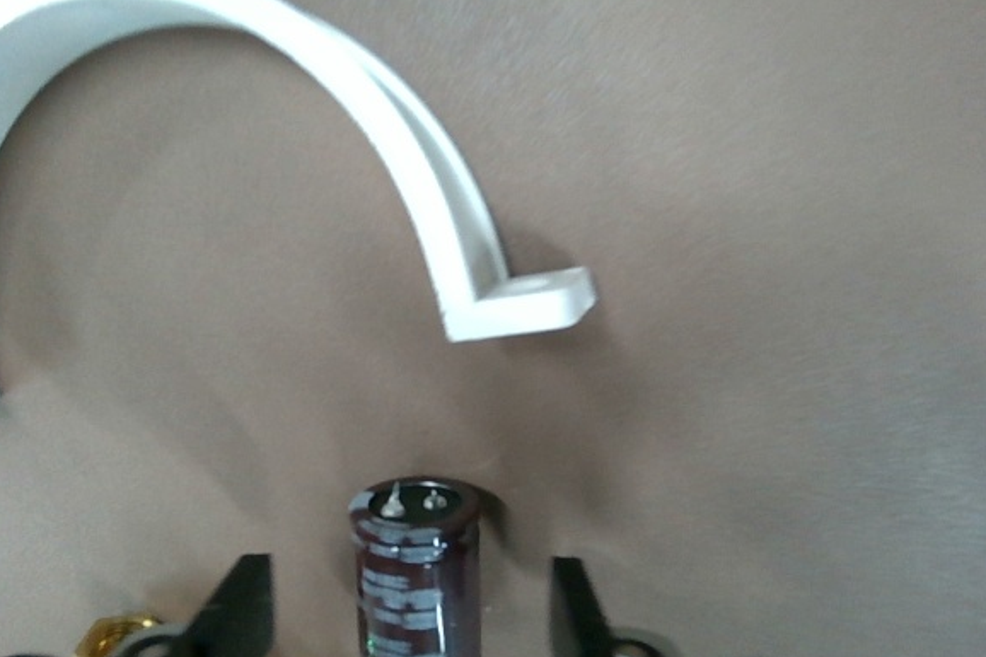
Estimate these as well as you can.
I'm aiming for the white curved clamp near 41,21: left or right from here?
Left
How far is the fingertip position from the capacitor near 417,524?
~32 millimeters
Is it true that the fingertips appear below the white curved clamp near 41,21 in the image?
Yes
